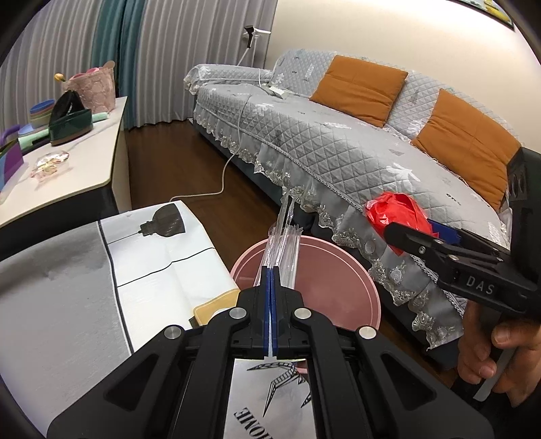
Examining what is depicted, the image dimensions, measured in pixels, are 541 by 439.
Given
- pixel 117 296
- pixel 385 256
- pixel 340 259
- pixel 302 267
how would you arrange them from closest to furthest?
1. pixel 117 296
2. pixel 340 259
3. pixel 302 267
4. pixel 385 256

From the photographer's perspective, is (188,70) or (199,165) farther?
(188,70)

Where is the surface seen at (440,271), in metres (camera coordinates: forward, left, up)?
(0.093, -0.103, -0.031)

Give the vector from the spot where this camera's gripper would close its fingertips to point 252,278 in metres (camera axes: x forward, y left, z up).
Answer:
(0.236, 0.034, -0.070)

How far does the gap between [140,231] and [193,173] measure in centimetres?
85.4

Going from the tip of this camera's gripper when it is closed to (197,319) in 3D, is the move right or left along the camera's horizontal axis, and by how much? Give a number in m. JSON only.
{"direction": "left", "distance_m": 0.077}

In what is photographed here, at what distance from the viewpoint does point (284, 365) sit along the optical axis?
0.166 metres

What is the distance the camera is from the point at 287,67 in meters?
1.383

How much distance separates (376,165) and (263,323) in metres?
0.485

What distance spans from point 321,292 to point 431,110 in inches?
41.03

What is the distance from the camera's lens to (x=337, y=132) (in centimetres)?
54.1

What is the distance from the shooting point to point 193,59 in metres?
1.442

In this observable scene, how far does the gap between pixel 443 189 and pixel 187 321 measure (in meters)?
0.589

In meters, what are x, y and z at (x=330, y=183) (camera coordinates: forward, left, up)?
(0.570, -0.168, 0.105)

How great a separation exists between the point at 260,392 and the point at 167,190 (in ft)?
3.024

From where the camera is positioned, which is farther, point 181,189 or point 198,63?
point 198,63

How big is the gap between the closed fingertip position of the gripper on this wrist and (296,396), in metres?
0.134

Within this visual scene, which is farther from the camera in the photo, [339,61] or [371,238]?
[339,61]

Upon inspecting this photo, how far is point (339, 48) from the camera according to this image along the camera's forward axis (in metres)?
1.063

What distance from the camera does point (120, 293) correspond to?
0.192 metres

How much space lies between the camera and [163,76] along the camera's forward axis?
4.577 feet

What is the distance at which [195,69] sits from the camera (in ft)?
3.993

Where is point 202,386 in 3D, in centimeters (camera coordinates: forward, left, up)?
(4.2, 1.9, -4.6)

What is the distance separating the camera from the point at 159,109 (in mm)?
1597

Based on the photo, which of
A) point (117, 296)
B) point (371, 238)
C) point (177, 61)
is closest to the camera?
point (117, 296)

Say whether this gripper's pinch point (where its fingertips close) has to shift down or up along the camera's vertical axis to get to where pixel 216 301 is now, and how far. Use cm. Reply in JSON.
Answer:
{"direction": "down", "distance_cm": 5.4}

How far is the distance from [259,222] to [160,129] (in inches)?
56.79
